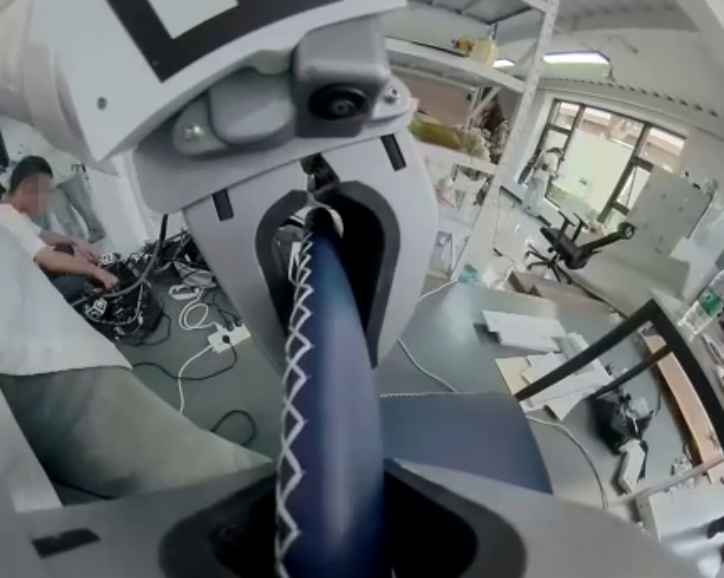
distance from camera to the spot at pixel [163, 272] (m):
1.194
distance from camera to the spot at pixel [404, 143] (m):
0.096
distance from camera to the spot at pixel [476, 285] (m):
1.671
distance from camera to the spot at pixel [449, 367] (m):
1.104
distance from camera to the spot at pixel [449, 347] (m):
1.201
